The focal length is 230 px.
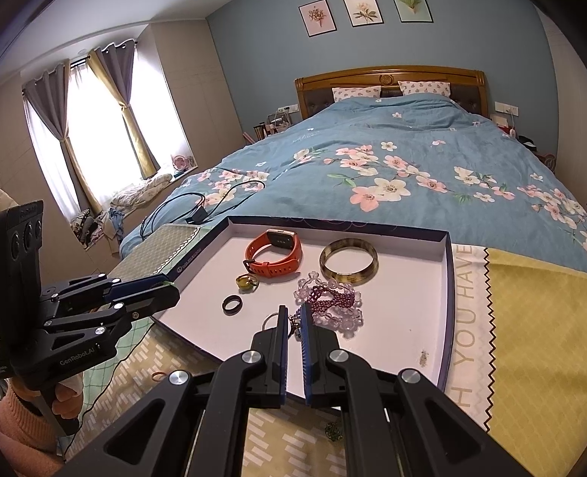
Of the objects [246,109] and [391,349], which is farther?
[246,109]

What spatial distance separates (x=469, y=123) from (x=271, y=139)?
133.2 cm

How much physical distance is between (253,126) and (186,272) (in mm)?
2791

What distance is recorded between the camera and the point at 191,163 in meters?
2.33

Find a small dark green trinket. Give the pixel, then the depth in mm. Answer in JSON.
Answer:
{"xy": [335, 430], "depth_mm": 116}

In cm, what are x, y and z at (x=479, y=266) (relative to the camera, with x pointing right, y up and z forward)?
(19.5, -2.5, 18.6)

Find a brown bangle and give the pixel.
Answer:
(349, 262)

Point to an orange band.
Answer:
[158, 376]

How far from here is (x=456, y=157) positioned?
66.9 cm

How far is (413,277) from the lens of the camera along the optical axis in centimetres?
20.6

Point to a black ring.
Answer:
(231, 304)

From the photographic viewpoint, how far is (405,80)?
1.47 m

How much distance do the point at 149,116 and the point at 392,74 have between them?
244.3 cm

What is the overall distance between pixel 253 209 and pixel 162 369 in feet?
1.36

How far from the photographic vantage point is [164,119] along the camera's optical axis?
206.9 centimetres

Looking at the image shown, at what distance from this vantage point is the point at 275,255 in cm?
28.6

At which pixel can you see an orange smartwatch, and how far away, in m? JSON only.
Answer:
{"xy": [276, 252], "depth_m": 0.291}

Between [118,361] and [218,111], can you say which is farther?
[218,111]

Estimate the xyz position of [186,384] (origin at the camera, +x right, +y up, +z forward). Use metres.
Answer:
(-0.035, -0.046, 0.058)

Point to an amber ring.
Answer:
(246, 283)

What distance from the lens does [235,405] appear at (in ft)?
0.17

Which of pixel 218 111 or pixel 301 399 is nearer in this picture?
pixel 301 399

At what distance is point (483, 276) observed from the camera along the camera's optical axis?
0.18 meters
